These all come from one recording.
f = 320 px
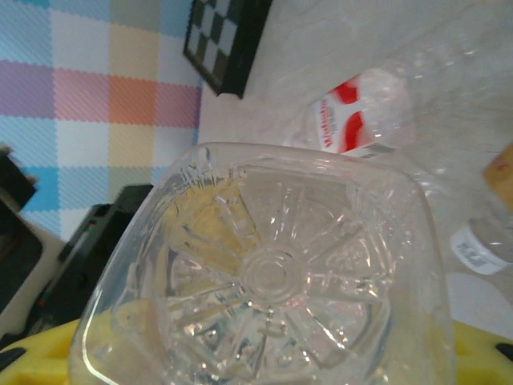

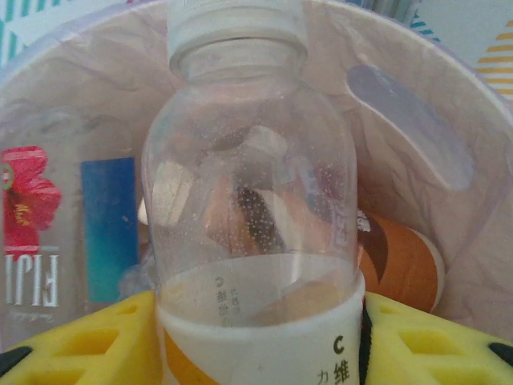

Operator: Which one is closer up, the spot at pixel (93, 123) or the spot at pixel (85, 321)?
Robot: The spot at pixel (85, 321)
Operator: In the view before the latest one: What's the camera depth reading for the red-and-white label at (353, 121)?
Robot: About 23.0 centimetres
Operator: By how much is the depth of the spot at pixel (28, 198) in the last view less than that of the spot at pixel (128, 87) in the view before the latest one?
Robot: 44.9 centimetres
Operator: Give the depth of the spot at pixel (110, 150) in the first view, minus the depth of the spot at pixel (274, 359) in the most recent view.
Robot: 55.3 centimetres
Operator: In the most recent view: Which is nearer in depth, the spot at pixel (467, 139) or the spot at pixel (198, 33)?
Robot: The spot at pixel (198, 33)
